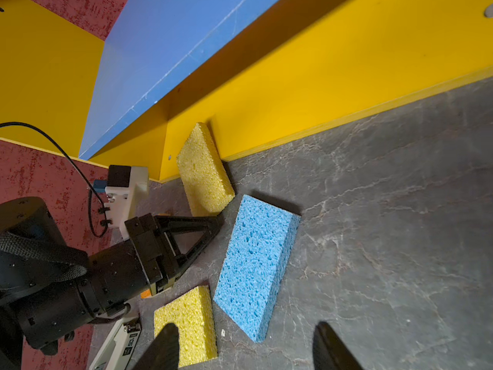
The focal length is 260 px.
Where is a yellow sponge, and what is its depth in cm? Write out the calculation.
Location: (204, 169)
Endpoints: (190, 132), (216, 214)
Span in pixels = sqrt((216 - 190)^2 + (214 - 132)^2) = 86 px
True span ≈ 12.7 cm
Distance from the camera = focal length * true span / span in pixels = 260 * 12.7 / 86 = 38.4 cm
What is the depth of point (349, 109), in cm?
22.5
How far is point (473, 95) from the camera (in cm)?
17.3
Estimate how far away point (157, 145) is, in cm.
49.2
